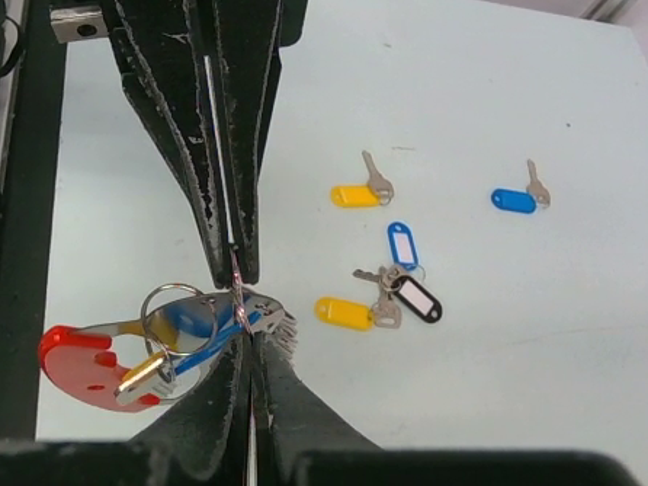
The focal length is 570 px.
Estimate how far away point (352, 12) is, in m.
0.610
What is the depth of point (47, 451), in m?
0.035
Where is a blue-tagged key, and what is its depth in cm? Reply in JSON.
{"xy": [506, 200], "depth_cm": 53.8}
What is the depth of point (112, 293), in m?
0.411
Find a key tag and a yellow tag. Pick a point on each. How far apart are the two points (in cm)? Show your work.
Key tag: pixel (400, 233), depth ≈ 49.4 cm
Yellow tag: pixel (334, 312), depth ≈ 44.2 cm
Gap in the image plane ≈ 9.1 cm
Depth gap = 49.4 − 44.2 = 5.2 cm
Straight-line distance = √(gap in the image plane² + depth gap²) = √(9.1² + 5.2²) = 10.5 cm
